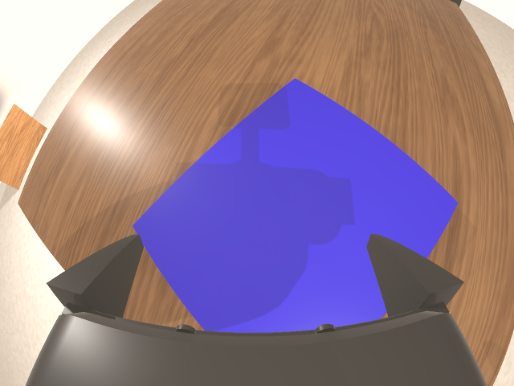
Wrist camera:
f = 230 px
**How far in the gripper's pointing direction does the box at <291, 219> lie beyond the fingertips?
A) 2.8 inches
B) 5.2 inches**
A) 2.8 inches

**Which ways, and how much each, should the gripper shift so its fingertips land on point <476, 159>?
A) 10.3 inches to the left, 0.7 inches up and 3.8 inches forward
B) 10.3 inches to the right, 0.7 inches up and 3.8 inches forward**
B) 10.3 inches to the right, 0.7 inches up and 3.8 inches forward

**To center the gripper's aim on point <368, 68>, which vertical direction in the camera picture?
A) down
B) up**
B) up

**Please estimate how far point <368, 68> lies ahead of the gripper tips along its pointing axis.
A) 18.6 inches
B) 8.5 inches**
B) 8.5 inches

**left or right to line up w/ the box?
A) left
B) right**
B) right

